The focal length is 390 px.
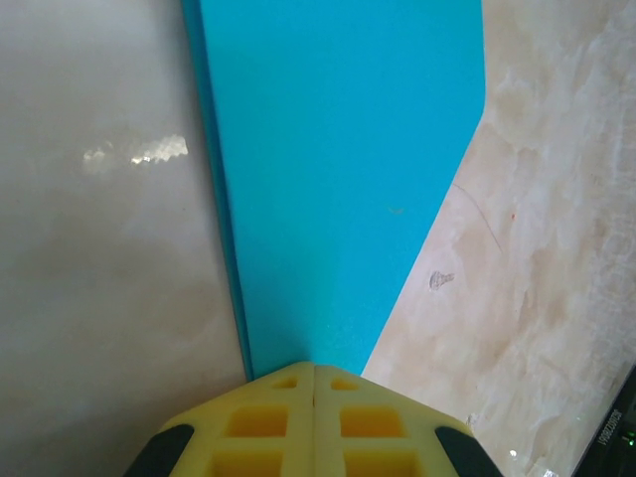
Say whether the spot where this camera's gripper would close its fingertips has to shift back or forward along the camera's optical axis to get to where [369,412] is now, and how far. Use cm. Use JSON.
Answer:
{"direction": "back", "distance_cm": 2.3}

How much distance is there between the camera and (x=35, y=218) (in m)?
0.057

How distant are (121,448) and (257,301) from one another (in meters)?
0.036

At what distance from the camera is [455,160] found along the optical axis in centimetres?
12.3

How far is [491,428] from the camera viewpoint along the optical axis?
17.4 cm

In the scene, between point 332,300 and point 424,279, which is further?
point 424,279

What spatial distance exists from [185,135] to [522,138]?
0.439 feet

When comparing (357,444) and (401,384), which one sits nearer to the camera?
(357,444)

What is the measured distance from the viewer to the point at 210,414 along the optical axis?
2.64 inches

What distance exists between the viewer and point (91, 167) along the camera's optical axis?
60mm

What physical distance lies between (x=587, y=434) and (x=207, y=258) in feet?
1.131

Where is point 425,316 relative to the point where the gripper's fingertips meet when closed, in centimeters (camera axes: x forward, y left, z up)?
(3.2, -3.6, 1.0)

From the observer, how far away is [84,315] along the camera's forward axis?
0.063 meters

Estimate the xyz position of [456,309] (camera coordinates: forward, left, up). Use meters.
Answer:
(0.138, -0.051, -0.024)

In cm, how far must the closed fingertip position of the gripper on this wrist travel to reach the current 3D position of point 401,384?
4.2

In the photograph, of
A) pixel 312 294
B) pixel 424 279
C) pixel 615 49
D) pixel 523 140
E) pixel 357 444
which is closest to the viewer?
pixel 357 444

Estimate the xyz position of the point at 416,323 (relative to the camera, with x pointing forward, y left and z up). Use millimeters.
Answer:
(123, -33, -26)

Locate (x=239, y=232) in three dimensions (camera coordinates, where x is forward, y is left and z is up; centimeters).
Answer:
(7.8, 1.4, 0.2)

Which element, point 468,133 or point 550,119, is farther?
point 550,119

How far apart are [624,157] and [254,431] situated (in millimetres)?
284

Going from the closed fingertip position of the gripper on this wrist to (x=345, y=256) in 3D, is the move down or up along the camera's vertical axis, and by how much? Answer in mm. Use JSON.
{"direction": "up", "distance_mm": 31}

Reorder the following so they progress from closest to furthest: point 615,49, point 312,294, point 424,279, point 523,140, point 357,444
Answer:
point 357,444 → point 312,294 → point 424,279 → point 523,140 → point 615,49

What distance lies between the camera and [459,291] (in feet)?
0.449

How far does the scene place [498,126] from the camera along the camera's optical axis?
0.137 metres

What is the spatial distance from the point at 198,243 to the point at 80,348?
2.6 centimetres

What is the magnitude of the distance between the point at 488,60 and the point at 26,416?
0.150 metres

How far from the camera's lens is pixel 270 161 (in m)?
0.080
